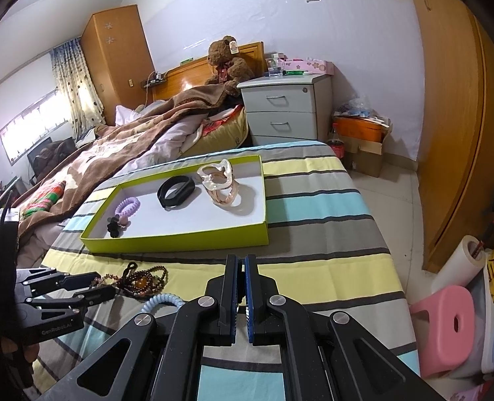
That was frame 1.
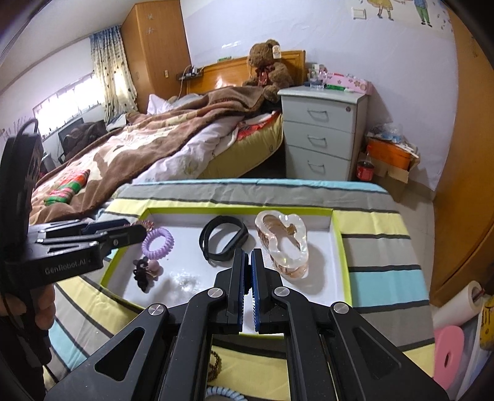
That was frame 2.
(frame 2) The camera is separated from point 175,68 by 162.3 cm.
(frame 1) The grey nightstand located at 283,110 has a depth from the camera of 91.6 cm.
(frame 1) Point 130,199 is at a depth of 33.0 cm.
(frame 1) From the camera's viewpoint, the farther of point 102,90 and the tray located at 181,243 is point 102,90.
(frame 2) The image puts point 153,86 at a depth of 157.1 cm.
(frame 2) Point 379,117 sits 87.6 cm from the camera.
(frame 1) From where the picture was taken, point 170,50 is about 156.7 cm away.
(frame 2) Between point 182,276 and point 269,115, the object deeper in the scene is point 269,115.
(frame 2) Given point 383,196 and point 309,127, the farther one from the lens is point 309,127.
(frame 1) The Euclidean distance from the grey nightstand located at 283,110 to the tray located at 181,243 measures 89.3 cm.
